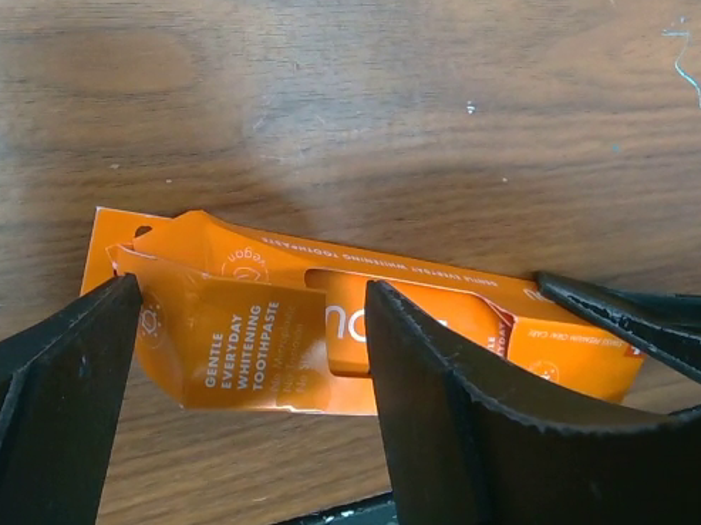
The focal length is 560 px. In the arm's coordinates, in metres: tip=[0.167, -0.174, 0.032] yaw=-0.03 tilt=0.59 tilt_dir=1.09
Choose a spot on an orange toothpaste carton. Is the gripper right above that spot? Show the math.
Orange toothpaste carton: at (250, 322)
Spot straight below the gripper: (250, 290)
Offset right in the picture ≈ -0.002 m
Offset up in the picture ≈ -0.003 m
Picture right, in the arm's axes = (cos(yaw), sin(yaw)) = (cos(-0.03), sin(-0.03)) = (1.000, -0.030)
Picture up, in the arm's axes = (-sin(yaw), cos(yaw)) = (0.030, 1.000)
Move = offset right * picture right + offset up * picture up = -0.002 * (1.000, -0.030) + (-0.003) * (0.030, 1.000) = (-0.002, -0.003) m
Target = tip + move = (0.167, -0.174) + (-0.002, -0.003) = (0.165, -0.177) m
Distance to move = sqrt((-0.002)^2 + (-0.003)^2) = 0.004 m
Lined up (within 0.02 m)? 0.004 < 0.02, so yes
